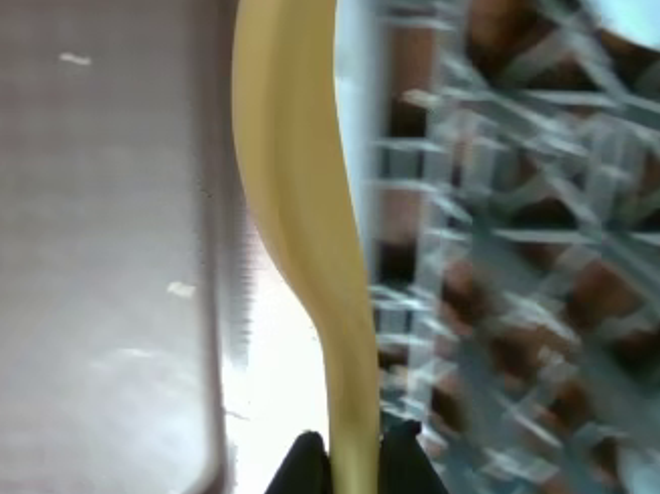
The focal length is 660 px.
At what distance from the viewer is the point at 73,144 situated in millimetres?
261

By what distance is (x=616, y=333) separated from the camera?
289mm

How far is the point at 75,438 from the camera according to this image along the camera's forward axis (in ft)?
1.012

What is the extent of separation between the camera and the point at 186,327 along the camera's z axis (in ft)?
0.945

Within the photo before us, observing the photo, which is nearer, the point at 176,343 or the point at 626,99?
the point at 626,99

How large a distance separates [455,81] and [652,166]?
3.45 inches

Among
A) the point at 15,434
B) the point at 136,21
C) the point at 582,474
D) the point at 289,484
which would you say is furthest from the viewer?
the point at 15,434

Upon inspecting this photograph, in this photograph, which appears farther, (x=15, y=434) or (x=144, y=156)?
(x=15, y=434)

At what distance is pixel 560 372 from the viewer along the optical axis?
0.961ft

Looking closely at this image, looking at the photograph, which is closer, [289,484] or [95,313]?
[289,484]

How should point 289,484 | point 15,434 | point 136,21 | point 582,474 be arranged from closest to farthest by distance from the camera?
point 289,484
point 136,21
point 582,474
point 15,434

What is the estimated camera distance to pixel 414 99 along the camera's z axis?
25.1 cm

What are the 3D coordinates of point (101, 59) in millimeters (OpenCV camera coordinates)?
(-87, -72, 250)

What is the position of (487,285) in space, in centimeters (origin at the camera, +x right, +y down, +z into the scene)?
(6.8, 1.6, 28.1)

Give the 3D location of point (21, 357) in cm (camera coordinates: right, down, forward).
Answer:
(-13.8, 5.0, 29.4)

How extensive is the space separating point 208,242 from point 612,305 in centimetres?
17.7

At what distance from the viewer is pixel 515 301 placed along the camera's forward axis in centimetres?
28.3

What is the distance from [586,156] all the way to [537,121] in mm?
25

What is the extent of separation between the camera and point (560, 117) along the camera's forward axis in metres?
0.251

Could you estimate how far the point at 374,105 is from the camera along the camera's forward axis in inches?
9.93

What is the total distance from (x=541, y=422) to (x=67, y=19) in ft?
0.868

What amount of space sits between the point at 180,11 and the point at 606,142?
6.71 inches

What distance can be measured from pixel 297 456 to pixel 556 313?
226mm
